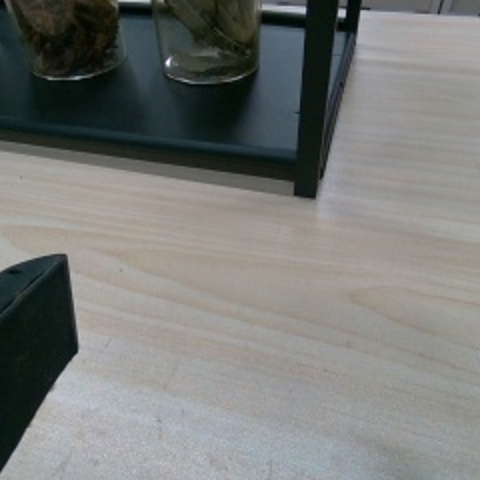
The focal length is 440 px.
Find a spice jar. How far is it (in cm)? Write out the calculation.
Pixel: (71, 37)
Edge pixels: (23, 40), (121, 40)
Span in pixels = 121 − 23 = 98 px
True span ≈ 5.9 cm
Depth = focal length × true span ÷ span in pixels = 440 × 5.9 ÷ 98 = 26.5 cm
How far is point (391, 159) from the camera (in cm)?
22.0
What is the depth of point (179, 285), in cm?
16.2
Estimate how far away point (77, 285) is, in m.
0.163
